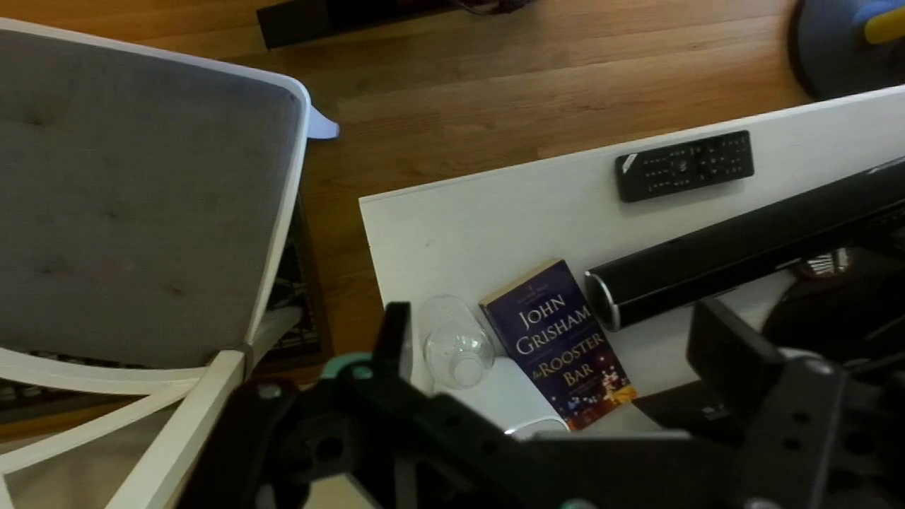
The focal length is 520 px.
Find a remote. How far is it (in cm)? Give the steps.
Position in the image: (685, 167)
Opposite edges: (616, 181), (751, 152)
Size in the image = sqrt((751 - 616)^2 + (181 - 152)^2) = 138 px
Actual size: about 16.3 cm
Distance from the camera = focal length * actual size / size in the image = 520 * 16.3 / 138 = 61.4 cm
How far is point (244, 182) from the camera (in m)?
0.707
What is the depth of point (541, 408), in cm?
45.1
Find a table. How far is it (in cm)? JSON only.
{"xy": [488, 226], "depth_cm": 60.4}
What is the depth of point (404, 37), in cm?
117.8
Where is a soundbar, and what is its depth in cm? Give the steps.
Position in the image: (742, 247)
Opposite edges: (741, 214), (764, 275)
Size in the image = sqrt((764 - 741)^2 + (275 - 214)^2) = 65 px
Actual size: about 7.3 cm
Distance from the camera = focal length * actual size / size in the image = 520 * 7.3 / 65 = 58.4 cm
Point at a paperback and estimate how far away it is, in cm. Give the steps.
Position in the image: (558, 346)
Opposite edges: (521, 283), (599, 416)
Size in the image = sqrt((599 - 521)^2 + (416 - 283)^2) = 154 px
Actual size: about 18.4 cm
Distance from the camera = focal length * actual size / size in the image = 520 * 18.4 / 154 = 62.1 cm
